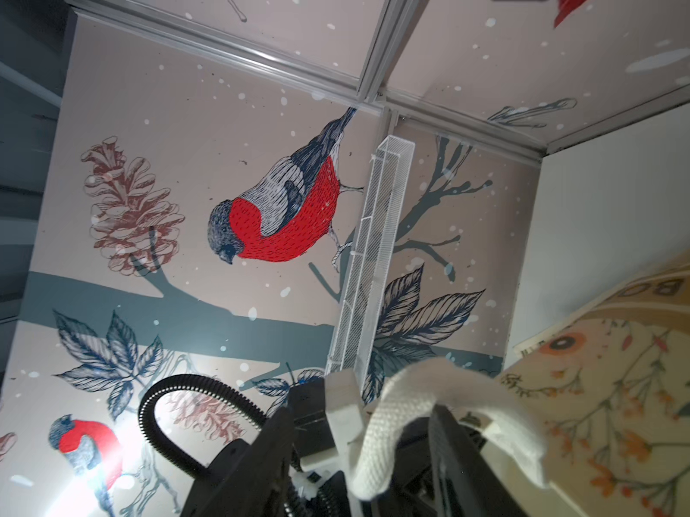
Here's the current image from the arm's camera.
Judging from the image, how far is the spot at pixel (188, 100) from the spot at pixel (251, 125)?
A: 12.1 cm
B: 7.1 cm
A: 12.1 cm
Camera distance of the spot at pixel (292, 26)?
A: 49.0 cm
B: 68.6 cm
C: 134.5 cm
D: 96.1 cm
A: 49.0 cm
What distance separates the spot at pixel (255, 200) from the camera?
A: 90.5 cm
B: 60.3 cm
B: 60.3 cm
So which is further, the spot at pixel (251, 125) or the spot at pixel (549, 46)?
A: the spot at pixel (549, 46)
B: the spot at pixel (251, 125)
B: the spot at pixel (251, 125)
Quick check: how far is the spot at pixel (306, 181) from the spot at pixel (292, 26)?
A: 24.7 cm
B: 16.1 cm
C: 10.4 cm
A: 24.7 cm
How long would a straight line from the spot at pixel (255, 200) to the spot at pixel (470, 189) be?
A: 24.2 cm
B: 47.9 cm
B: 47.9 cm
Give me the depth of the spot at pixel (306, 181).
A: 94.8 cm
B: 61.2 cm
B: 61.2 cm
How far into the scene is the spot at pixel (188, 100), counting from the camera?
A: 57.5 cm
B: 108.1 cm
A: 57.5 cm
